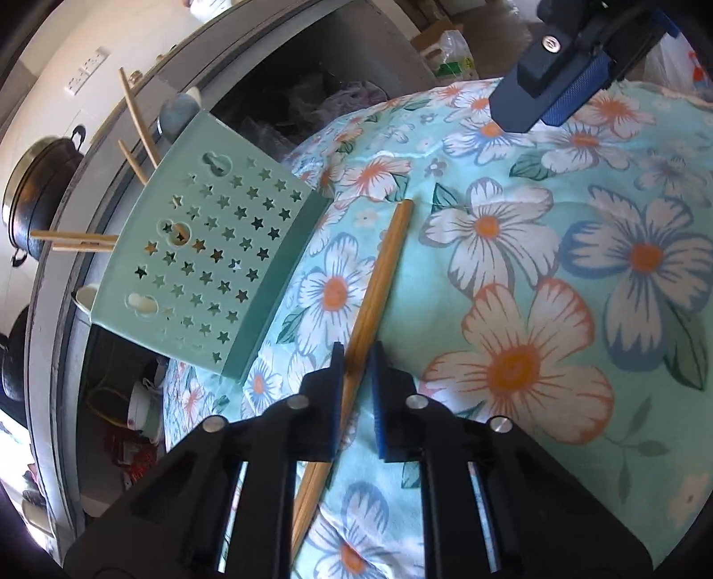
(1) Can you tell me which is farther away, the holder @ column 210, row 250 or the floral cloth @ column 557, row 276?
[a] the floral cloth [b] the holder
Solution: b
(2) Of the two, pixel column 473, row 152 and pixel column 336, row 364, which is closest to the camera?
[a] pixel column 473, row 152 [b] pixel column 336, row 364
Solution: b
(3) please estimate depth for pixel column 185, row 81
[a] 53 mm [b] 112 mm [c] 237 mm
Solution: c
